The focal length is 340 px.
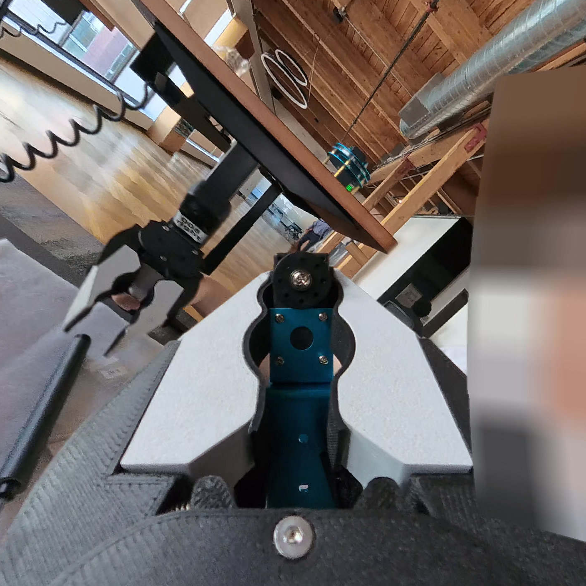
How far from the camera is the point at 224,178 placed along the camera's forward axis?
2.525 feet

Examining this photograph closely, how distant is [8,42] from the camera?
3.628m

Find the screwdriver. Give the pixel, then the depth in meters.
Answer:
(41,410), 0.244 meters

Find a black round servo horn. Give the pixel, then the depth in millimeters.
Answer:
[300,295], 117 millimeters

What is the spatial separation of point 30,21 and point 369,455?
18.906 feet

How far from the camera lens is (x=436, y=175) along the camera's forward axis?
357.9 centimetres

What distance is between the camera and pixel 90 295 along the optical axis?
0.978 feet

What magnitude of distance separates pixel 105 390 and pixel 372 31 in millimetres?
5372

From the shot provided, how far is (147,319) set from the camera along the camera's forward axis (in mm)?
326

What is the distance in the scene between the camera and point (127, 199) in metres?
3.096

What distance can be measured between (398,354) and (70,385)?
0.943 ft

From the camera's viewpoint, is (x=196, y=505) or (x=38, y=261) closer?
(x=196, y=505)

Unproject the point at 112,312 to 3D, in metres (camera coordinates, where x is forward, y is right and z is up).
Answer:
(0.410, -0.214, -0.026)

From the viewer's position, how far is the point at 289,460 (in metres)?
0.101

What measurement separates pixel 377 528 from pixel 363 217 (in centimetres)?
70.4

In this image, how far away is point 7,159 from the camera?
0.602 meters

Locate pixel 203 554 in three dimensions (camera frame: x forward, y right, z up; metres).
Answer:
(0.048, -0.013, -0.038)

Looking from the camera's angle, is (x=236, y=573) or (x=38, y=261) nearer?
(x=236, y=573)
